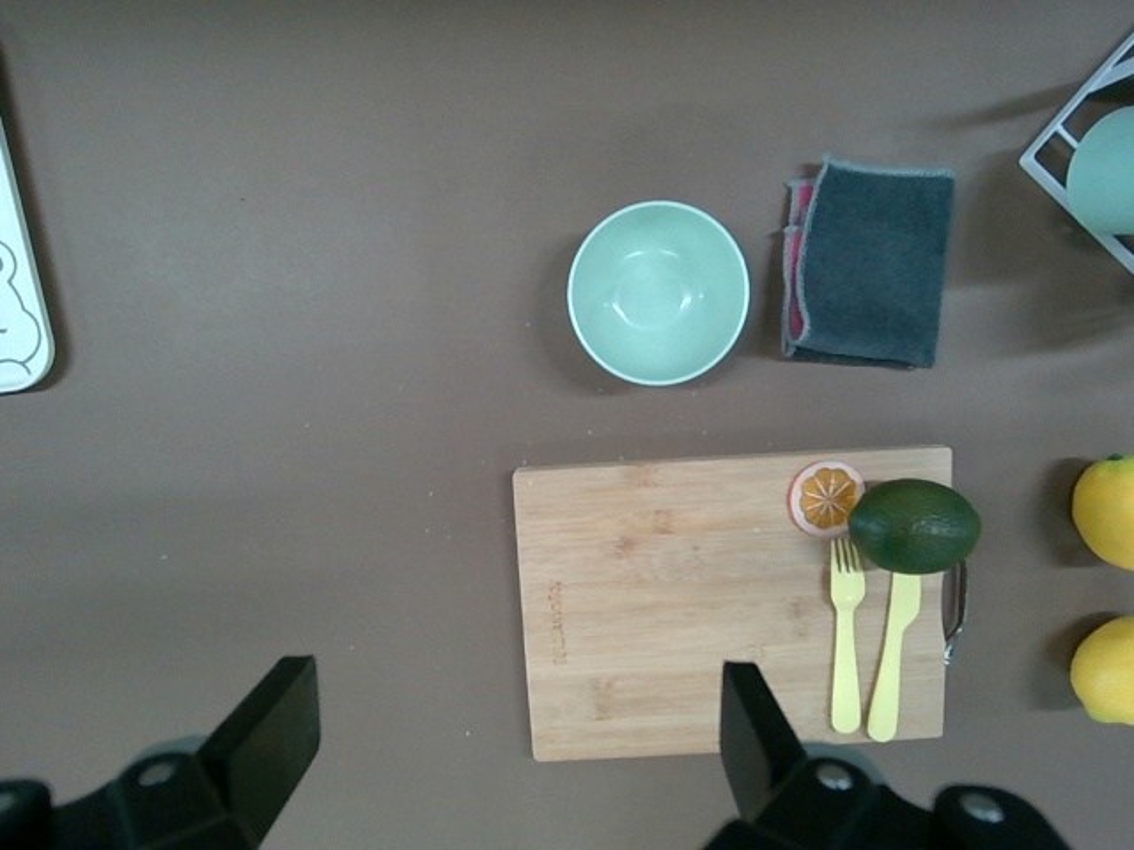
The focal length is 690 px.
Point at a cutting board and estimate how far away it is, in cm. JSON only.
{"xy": [667, 571], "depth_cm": 51.9}
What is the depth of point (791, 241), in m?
0.483
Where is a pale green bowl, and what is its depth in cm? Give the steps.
Location: (660, 275)
Endpoints: (594, 358), (723, 229)
Span in pixels = √((723 − 594)² + (358 − 229)²) = 182 px
Physical span ≈ 11.9 cm
Distance from the camera = focal length × physical span / span in pixels = 690 × 11.9 / 182 = 45.1 cm
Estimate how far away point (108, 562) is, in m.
0.533
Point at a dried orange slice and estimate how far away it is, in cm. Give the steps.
Location: (828, 487)
Endpoints: (808, 532), (838, 463)
Span in pixels = √((838 − 808)² + (532 − 463)²) = 75 px
Physical span ≈ 5.7 cm
Distance from the camera = focal length × physical span / span in pixels = 690 × 5.7 / 75 = 52.4 cm
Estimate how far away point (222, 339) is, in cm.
50.7
